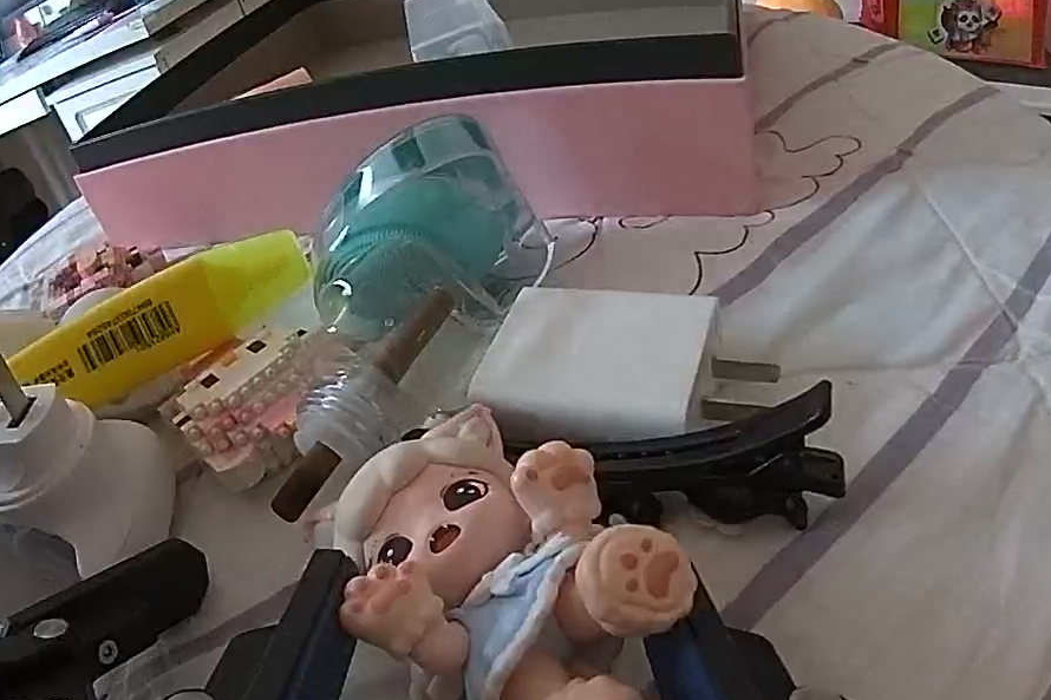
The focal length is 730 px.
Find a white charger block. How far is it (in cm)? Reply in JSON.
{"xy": [583, 365], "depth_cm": 15.6}
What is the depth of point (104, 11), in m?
1.259
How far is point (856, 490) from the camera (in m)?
0.135
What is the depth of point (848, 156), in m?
0.226
